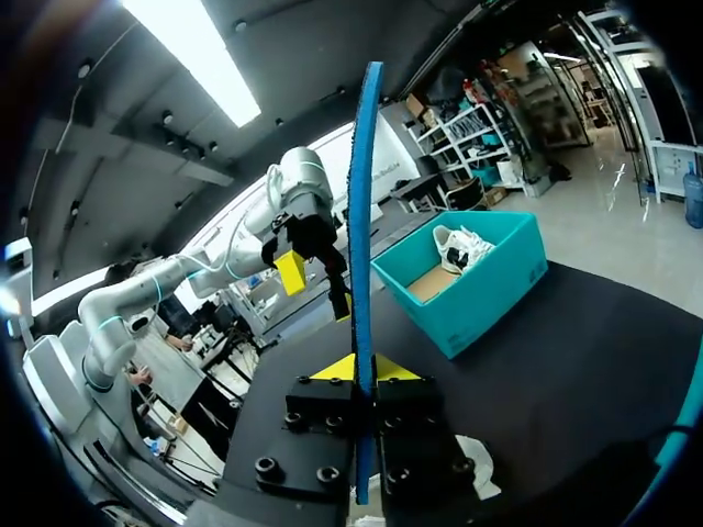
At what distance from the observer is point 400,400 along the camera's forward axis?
0.07 m

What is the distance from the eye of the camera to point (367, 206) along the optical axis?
0.08 m

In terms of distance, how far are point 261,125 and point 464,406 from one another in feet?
16.15

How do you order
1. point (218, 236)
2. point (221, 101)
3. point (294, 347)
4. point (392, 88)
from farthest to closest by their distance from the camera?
point (392, 88)
point (218, 236)
point (221, 101)
point (294, 347)

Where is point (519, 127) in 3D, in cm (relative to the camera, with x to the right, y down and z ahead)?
(194.6, -182.1, 204.4)

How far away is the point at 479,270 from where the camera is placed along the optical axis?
347 millimetres

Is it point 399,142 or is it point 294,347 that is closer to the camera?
point 294,347

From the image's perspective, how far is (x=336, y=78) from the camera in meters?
3.29

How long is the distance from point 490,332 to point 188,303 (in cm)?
586.4

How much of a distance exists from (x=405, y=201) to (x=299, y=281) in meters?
3.47

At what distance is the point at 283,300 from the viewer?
1.69m

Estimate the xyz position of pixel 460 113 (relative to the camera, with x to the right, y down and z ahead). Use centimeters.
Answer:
(139.0, -231.5, 262.2)

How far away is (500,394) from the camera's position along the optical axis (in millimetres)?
262

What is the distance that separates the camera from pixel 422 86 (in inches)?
133.93

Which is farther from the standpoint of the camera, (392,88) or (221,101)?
(392,88)

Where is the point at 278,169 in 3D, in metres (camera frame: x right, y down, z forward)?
(-0.161, -0.185, 0.373)

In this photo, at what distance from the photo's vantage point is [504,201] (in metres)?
2.83

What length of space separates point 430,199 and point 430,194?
0.14m

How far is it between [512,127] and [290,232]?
3.24 metres

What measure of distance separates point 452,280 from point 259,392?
2.391 ft

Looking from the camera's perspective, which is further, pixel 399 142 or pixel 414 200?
pixel 399 142

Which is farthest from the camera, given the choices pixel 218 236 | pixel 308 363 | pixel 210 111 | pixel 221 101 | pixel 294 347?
pixel 210 111

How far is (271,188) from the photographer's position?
35.7 centimetres
